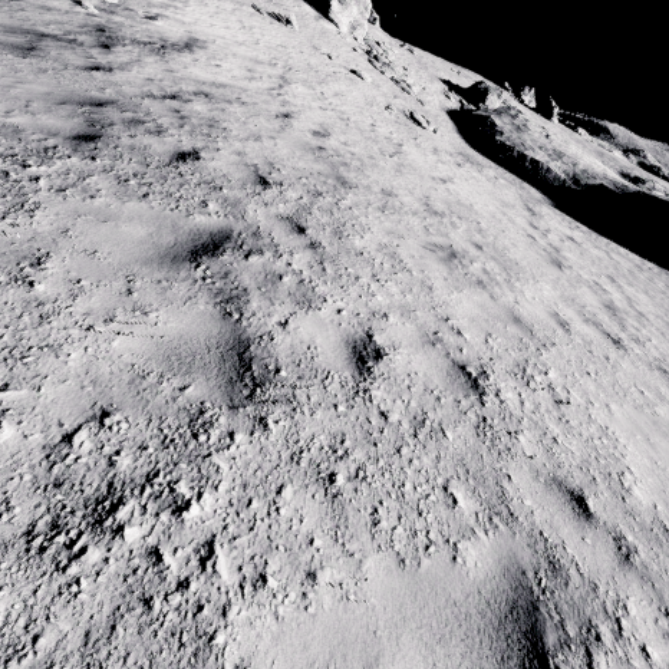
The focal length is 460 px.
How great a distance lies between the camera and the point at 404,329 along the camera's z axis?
463 centimetres

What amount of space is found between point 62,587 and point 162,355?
5.11 feet

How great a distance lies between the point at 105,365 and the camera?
120 inches

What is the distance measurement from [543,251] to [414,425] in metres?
8.67

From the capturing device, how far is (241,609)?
7.11 feet

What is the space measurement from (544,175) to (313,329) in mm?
25716

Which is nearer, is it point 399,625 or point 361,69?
point 399,625

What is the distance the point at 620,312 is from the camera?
8.65m

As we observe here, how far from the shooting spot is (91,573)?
6.88 feet

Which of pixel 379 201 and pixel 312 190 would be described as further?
pixel 379 201

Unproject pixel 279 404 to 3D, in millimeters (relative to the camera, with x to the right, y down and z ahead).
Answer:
(-381, 483, 3262)

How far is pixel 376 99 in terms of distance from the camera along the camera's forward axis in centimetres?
2128

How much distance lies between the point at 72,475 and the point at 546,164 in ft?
92.9

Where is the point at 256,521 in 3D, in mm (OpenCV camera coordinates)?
(-417, 1007, 2524)

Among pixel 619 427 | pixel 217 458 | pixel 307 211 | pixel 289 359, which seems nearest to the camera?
pixel 217 458

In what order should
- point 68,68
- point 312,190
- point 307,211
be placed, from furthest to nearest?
point 68,68, point 312,190, point 307,211

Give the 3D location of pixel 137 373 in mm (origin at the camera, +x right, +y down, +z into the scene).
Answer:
(-1279, 251, 3065)

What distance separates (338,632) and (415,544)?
27.9 inches

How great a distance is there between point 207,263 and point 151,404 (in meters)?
1.84

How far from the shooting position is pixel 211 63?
12.9m

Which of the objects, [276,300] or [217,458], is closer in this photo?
[217,458]

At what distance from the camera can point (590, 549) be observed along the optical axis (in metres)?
3.11

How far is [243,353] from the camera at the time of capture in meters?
3.55
